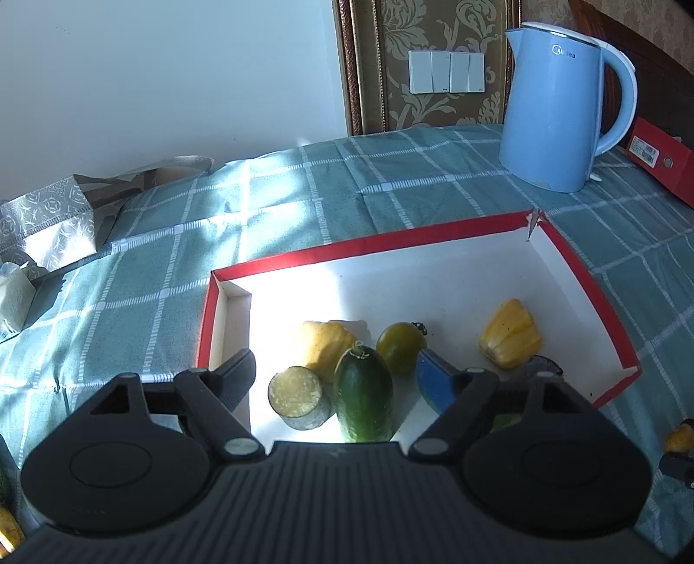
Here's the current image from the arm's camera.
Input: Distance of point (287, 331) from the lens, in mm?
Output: 253 mm
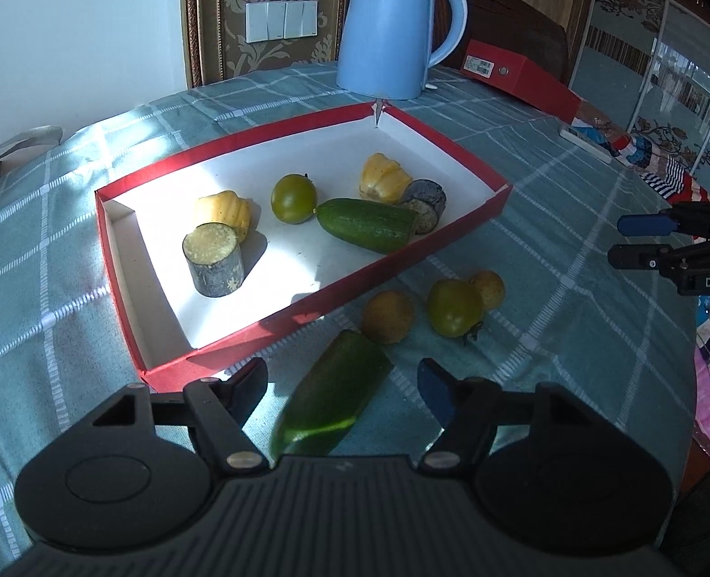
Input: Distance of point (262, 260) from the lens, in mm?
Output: 221 mm
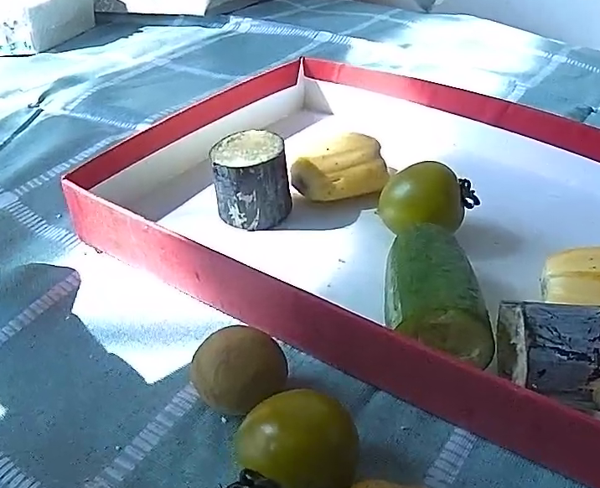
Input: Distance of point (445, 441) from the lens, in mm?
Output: 187 mm
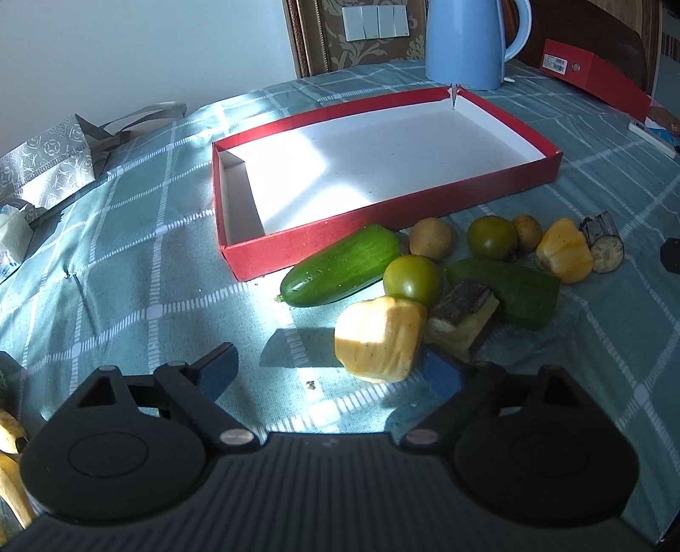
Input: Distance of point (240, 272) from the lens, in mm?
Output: 205 mm
